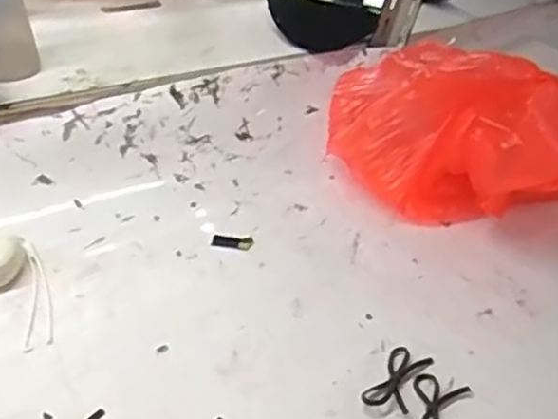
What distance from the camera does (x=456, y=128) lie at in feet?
2.17

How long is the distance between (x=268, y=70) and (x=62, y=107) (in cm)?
24.2

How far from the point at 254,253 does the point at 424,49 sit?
0.31 meters

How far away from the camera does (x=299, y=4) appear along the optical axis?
2.938 ft

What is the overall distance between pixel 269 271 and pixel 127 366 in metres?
0.17

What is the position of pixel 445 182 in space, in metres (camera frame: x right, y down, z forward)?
(0.177, -0.028, 0.691)

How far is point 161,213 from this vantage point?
695 mm

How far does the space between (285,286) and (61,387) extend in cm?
21.4

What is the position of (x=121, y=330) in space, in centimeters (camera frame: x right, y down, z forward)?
(-13.4, 10.3, 55.9)

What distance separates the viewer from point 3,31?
70.9 centimetres

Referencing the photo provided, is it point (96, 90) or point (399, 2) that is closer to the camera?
point (96, 90)

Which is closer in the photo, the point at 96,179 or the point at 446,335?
the point at 446,335

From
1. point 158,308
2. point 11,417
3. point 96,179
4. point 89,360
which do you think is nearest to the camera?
point 11,417

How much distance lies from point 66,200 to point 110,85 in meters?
0.13

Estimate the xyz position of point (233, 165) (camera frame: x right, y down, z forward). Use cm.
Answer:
(-5.1, -4.9, 75.5)

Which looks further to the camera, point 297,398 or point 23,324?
point 23,324

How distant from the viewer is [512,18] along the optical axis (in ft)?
3.14

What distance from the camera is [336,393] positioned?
0.51 meters

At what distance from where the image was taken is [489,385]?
51.0cm

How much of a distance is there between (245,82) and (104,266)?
289 millimetres

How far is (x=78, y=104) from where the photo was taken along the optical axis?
2.308ft

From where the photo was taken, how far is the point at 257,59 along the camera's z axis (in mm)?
796

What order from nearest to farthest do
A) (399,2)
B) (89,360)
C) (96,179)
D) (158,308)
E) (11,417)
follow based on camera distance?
1. (11,417)
2. (89,360)
3. (158,308)
4. (96,179)
5. (399,2)
